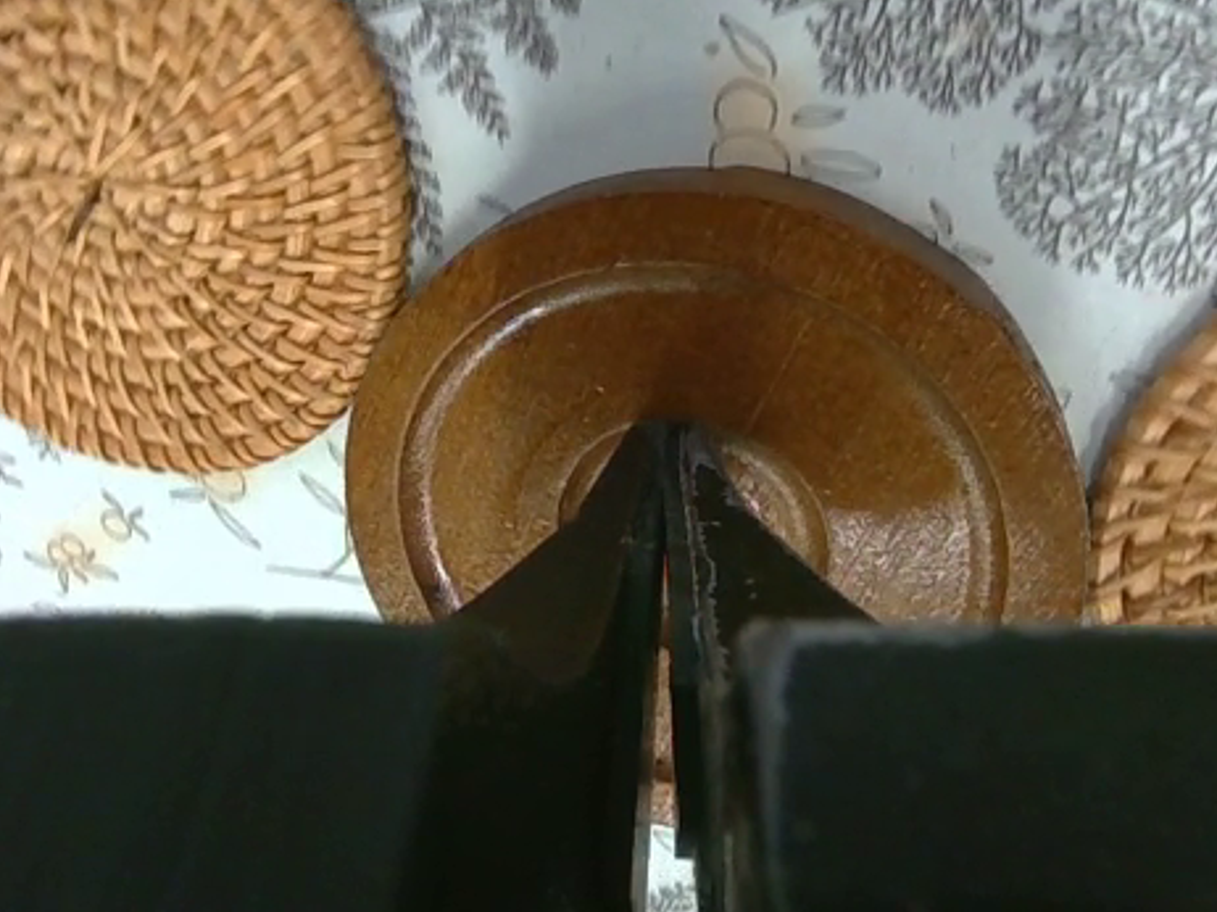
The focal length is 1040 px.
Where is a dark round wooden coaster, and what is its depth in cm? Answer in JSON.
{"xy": [754, 307], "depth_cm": 13.6}
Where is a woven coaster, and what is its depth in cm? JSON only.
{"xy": [117, 164], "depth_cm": 15.2}
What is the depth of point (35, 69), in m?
0.148
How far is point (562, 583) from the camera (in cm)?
8.7
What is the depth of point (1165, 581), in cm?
14.3
